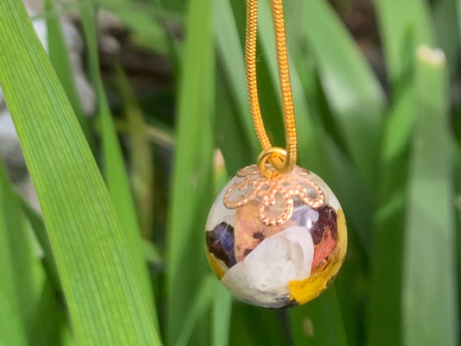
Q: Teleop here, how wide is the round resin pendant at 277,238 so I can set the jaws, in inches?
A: 0.8 in.
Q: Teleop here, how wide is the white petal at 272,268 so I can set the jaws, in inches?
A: 0.3 in.
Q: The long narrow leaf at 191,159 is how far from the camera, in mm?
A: 208 mm.
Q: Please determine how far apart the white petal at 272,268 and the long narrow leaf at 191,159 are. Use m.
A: 0.052 m.
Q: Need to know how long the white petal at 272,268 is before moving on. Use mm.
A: 14 mm.
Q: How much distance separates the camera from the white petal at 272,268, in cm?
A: 16.0 cm.
